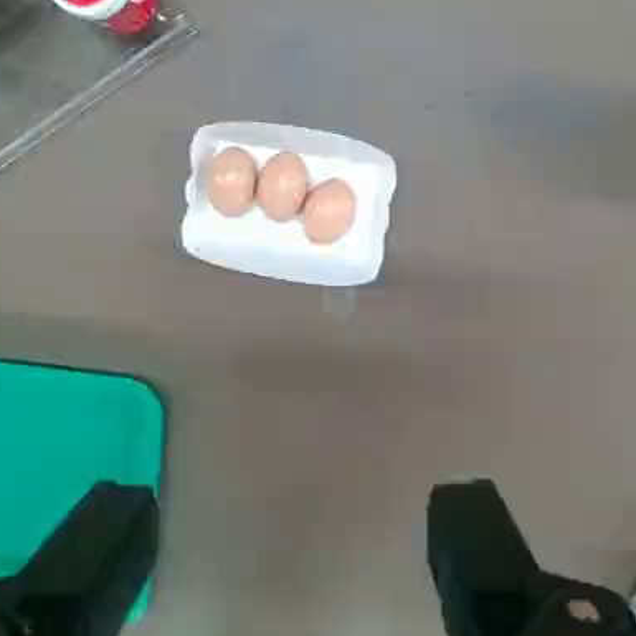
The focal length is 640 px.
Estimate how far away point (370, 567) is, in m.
0.654
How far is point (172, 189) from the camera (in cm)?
56.4
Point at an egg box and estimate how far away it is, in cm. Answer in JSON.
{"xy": [250, 243], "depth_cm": 55.5}
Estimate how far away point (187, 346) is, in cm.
59.6
